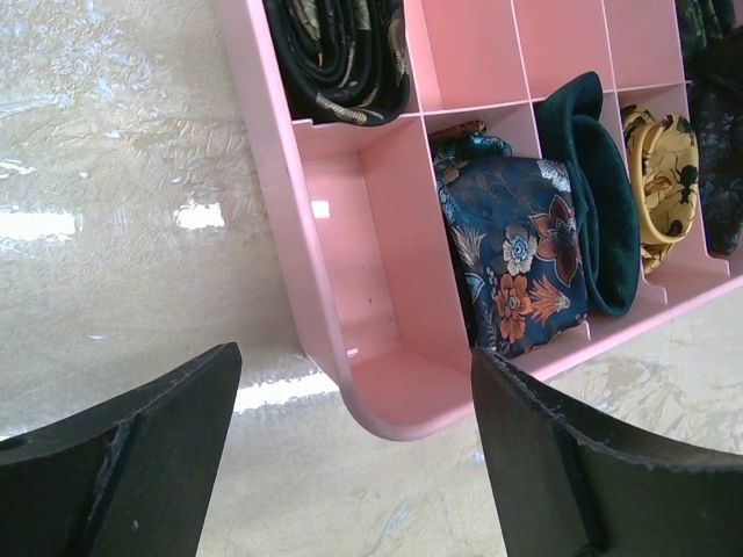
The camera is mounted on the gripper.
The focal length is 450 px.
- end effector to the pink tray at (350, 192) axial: 0.112 metres.
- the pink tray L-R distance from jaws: Left: 0.006 metres.
